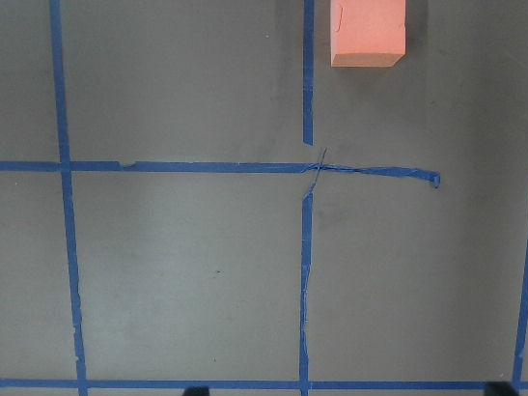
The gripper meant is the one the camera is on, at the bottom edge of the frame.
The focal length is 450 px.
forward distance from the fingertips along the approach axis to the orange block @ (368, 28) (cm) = 24
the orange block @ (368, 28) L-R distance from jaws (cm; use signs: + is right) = 3
